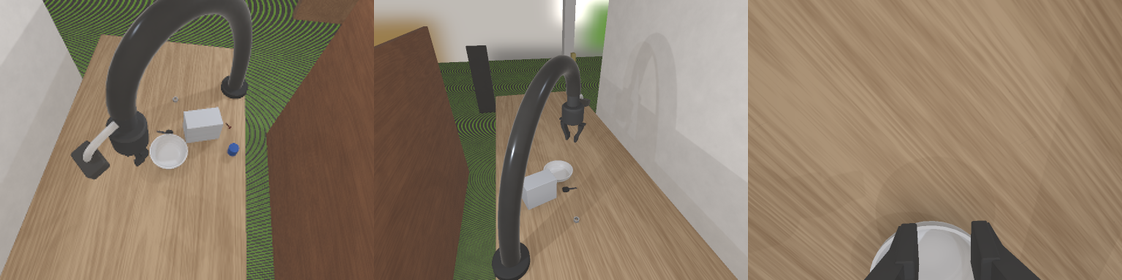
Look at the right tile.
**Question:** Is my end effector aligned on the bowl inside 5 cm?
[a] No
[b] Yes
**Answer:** a

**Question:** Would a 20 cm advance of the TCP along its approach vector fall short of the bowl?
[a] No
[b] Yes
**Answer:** a

